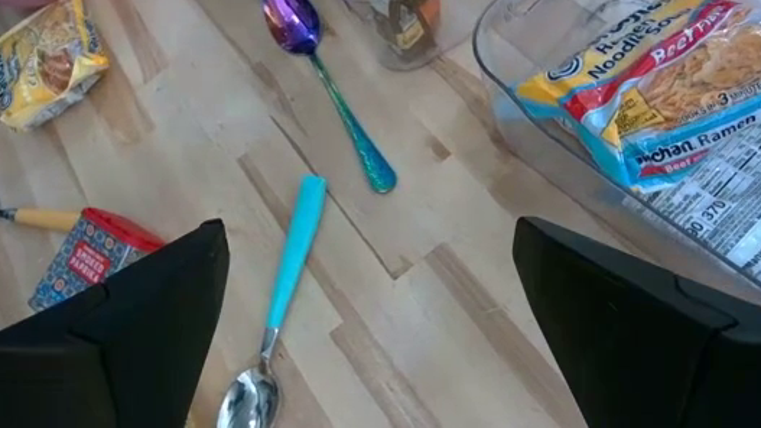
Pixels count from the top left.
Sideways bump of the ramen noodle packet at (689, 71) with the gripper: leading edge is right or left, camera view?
Right

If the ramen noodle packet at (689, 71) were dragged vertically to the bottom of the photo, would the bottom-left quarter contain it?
No

